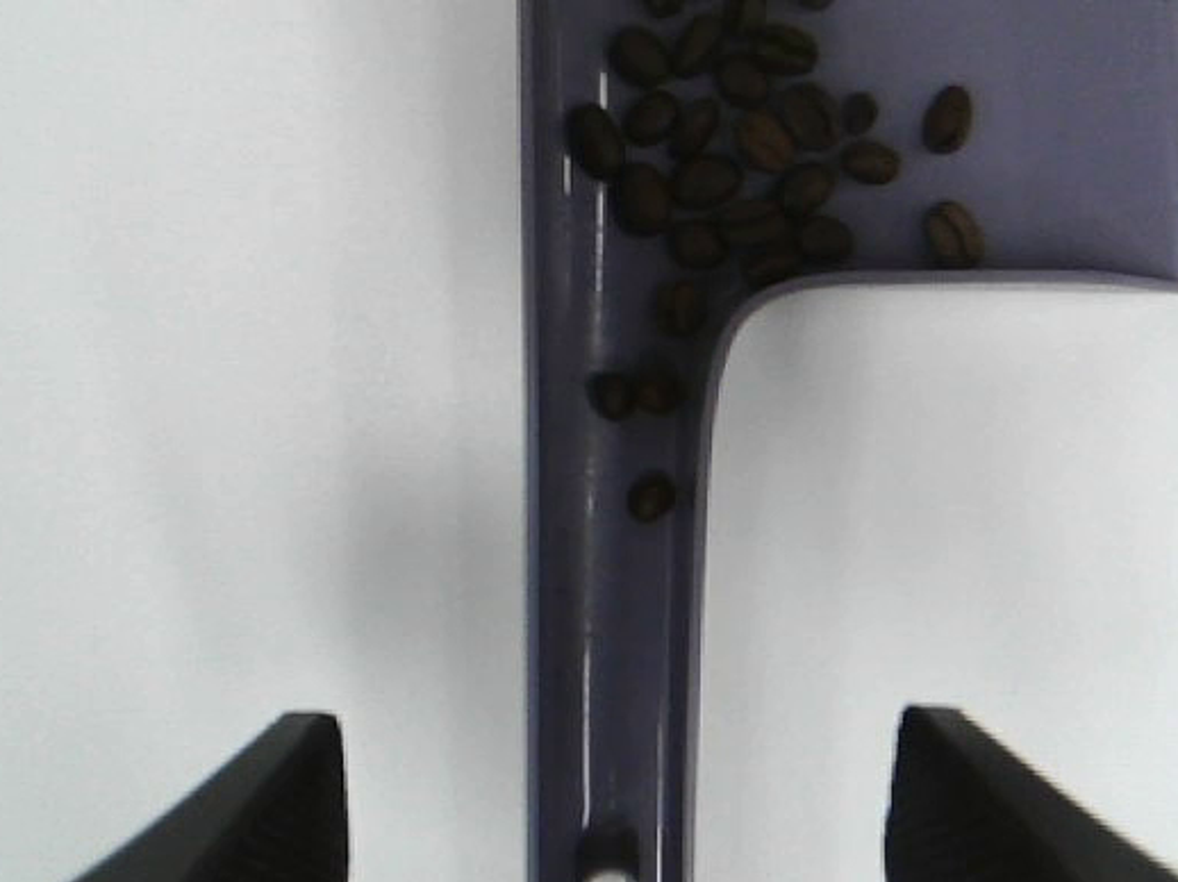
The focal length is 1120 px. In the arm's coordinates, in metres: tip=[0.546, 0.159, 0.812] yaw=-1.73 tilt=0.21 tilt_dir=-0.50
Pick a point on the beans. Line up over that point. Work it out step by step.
Beans: pixel (760, 137)
Spot straight below the gripper: (574, 590)
Error right in the image: about 0.030 m
Error up in the image: about 0.080 m
Image right, in the arm's axes = (cos(yaw), sin(yaw)) = (cos(-1.73), sin(-1.73)) = (-0.159, -0.987)
Image up, in the arm's axes = (-sin(yaw), cos(yaw)) = (0.987, -0.159)
Move = error right * image right + error up * image up = 0.030 * (-0.159, -0.987) + 0.080 * (0.987, -0.159) = (0.074, -0.042) m
Goal = tip + move = (0.546, 0.159) + (0.074, -0.042) = (0.620, 0.117) m
Distance to move = sqrt(0.074^2 + (-0.042)^2) = 0.085 m
Lined up to begin with (within 0.02 m)? 0.085 >= 0.02, so no
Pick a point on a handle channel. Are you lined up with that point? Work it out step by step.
Handle channel: pixel (610, 685)
Spot straight below the gripper: (574, 590)
Error right in the image: about 0.007 m
Error up in the image: about -0.017 m
Image right, in the arm's axes = (cos(yaw), sin(yaw)) = (cos(-1.73), sin(-1.73)) = (-0.159, -0.987)
Image up, in the arm's axes = (-sin(yaw), cos(yaw)) = (0.987, -0.159)
Move = error right * image right + error up * image up = 0.007 * (-0.159, -0.987) + (-0.017) * (0.987, -0.159) = (-0.018, -0.004) m
Goal = tip + move = (0.546, 0.159) + (-0.018, -0.004) = (0.528, 0.155) m
Distance to move = sqrt((-0.018)^2 + (-0.004)^2) = 0.018 m
Lined up (within 0.02 m)? 0.018 < 0.02, so yes
